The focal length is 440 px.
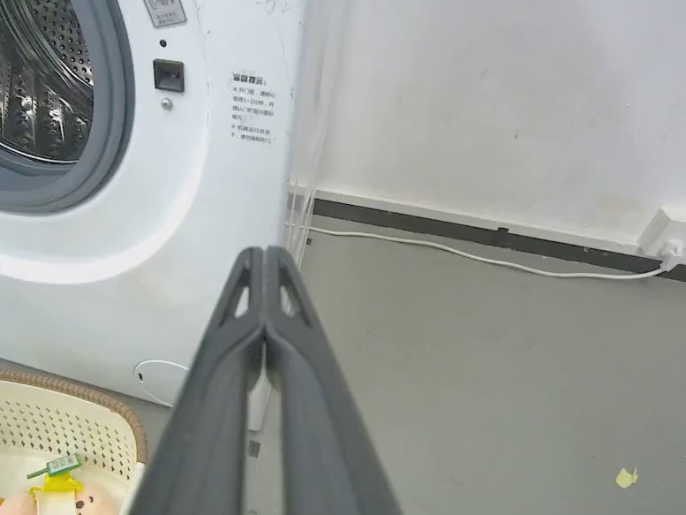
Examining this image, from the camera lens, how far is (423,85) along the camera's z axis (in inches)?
32.33

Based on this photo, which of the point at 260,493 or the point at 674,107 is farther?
the point at 674,107

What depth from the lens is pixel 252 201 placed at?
35.3 centimetres

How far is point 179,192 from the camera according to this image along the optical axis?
367mm

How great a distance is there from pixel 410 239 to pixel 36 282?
2.410 feet

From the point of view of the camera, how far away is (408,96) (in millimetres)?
834

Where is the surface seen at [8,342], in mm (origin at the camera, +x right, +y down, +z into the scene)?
(-456, 116, 515)

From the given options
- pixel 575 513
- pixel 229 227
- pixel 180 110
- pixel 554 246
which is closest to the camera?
pixel 180 110

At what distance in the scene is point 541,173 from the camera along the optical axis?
909 millimetres

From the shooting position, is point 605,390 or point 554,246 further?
point 554,246

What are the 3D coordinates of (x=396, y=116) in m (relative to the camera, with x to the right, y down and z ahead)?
(0.096, -0.266, 0.854)

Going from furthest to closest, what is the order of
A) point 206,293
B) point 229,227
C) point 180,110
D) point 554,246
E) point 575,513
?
point 554,246 > point 575,513 > point 206,293 > point 229,227 > point 180,110

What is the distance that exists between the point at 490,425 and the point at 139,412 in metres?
0.530

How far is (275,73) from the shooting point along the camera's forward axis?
0.959 ft

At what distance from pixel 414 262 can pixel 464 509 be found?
474 millimetres

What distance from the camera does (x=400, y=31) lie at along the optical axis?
2.531 feet

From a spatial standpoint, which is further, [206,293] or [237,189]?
[206,293]

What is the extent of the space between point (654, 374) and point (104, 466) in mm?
908

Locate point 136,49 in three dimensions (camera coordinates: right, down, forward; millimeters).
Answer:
(-155, -159, 307)

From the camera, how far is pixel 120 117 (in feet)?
1.103

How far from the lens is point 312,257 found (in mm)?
900

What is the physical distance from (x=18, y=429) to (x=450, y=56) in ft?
2.845

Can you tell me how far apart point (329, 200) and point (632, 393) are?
63.7 centimetres
